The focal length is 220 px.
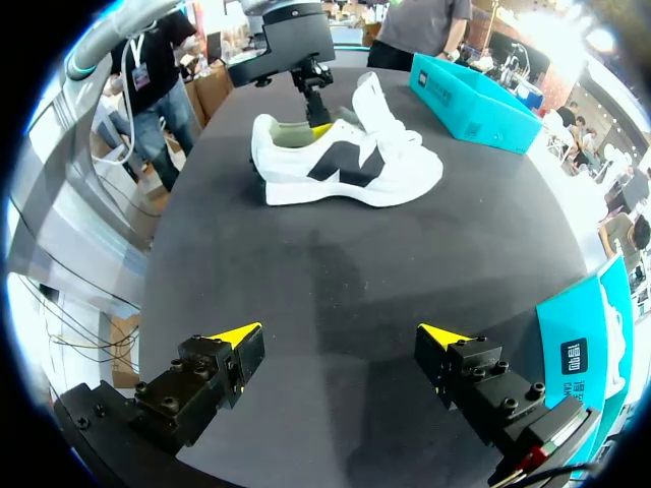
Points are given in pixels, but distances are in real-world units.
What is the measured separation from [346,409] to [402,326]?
118 millimetres

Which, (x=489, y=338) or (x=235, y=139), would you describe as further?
(x=235, y=139)

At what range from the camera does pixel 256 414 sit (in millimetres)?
181

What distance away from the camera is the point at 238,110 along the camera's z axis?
470 millimetres

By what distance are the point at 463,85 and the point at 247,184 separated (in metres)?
0.511

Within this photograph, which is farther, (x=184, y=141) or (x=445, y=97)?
(x=184, y=141)

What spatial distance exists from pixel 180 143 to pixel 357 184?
4.300ft

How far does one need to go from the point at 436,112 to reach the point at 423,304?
0.524 metres

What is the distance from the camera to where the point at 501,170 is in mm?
380

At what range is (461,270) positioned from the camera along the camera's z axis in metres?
0.267

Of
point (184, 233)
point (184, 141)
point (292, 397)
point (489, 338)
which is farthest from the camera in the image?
point (184, 141)

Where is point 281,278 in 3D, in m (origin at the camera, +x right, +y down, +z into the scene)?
(-0.073, 0.035, 0.259)

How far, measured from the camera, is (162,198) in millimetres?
1261

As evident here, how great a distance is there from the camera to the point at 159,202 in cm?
124.6

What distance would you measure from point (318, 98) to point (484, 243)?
31.6 centimetres

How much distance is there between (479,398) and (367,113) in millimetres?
268

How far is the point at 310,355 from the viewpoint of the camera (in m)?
0.218

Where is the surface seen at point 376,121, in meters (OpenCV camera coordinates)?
(0.045, -0.158, 0.227)

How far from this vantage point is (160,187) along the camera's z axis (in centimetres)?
127.3

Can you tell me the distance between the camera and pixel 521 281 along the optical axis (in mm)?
258

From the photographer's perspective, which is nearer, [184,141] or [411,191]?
[411,191]

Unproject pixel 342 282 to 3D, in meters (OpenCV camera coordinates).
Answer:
(0.003, 0.039, 0.258)

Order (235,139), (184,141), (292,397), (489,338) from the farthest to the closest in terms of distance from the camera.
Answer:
(184,141), (235,139), (489,338), (292,397)
